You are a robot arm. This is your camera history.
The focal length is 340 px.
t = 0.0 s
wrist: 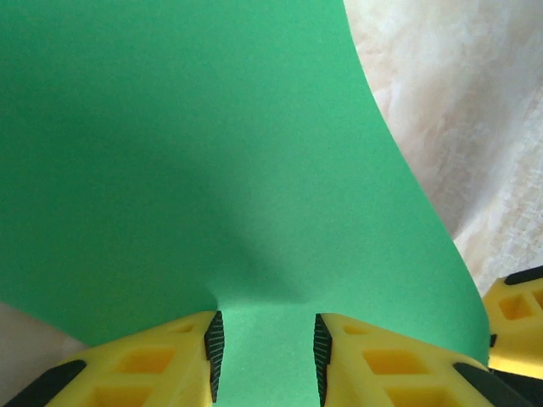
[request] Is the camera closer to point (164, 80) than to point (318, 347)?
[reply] yep
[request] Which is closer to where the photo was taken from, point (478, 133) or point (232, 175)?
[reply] point (232, 175)
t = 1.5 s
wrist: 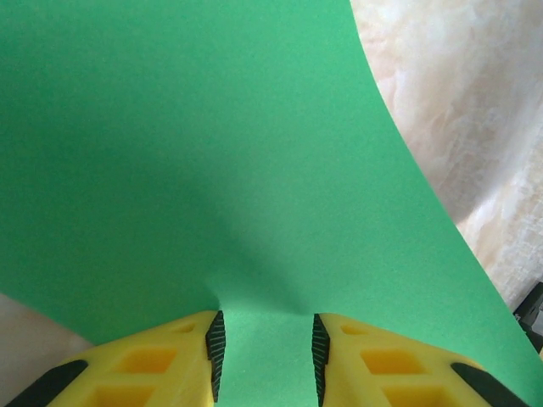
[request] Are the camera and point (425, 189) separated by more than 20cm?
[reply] nope
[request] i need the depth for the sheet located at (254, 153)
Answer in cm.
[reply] 8
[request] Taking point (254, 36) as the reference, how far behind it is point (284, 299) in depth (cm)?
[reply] 3
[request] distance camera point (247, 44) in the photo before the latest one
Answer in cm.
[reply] 7
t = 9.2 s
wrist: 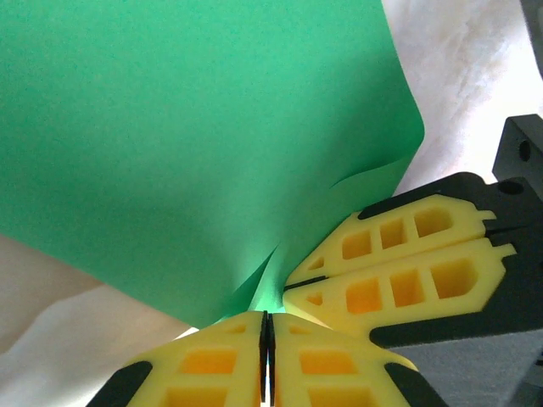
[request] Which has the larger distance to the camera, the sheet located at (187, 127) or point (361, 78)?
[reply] point (361, 78)
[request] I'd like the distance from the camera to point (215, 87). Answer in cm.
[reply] 7
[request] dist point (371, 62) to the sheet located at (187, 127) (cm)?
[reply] 6
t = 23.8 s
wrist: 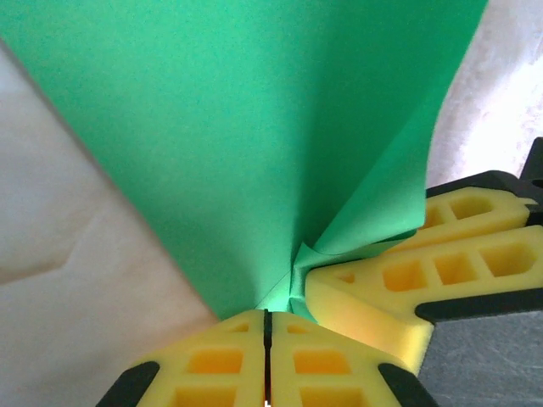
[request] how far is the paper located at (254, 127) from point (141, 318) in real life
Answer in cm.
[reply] 5
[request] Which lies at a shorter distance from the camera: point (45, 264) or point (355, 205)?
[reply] point (45, 264)
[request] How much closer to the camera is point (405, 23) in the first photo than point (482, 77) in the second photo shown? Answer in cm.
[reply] 4
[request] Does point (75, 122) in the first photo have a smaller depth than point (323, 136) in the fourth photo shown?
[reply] yep
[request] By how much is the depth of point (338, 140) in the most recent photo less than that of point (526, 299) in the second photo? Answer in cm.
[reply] 31
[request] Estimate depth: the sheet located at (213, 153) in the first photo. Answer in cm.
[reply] 7
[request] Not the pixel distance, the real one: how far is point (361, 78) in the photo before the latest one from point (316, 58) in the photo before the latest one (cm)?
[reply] 2
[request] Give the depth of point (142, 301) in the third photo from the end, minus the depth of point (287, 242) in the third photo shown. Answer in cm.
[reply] -3
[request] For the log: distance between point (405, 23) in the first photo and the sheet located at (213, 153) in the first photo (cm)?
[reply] 8
